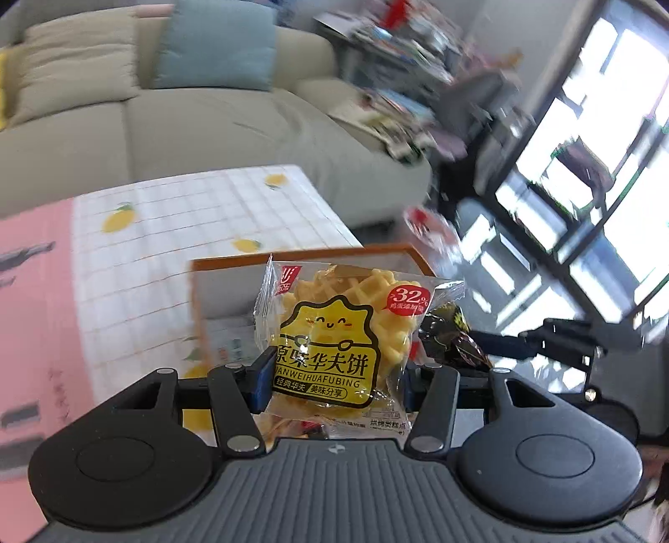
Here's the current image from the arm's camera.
Comparing how far the spot at pixel (497, 117) and the waffle packet at (339, 334) are from the camera, the nearer is the waffle packet at (339, 334).
From the waffle packet at (339, 334) to the spot at pixel (425, 89) it is 1376 mm.
Between the spot at pixel (561, 67) and the spot at pixel (285, 344), the distance is 2275 mm.
From the viewpoint, the spot at pixel (112, 93) is farther than the spot at pixel (285, 344) by approximately 488 mm.
The spot at pixel (425, 89) is at a depth of 1137 mm.
Between the spot at pixel (78, 195) and the spot at pixel (561, 67), the nearer to the camera turns out to be the spot at pixel (78, 195).
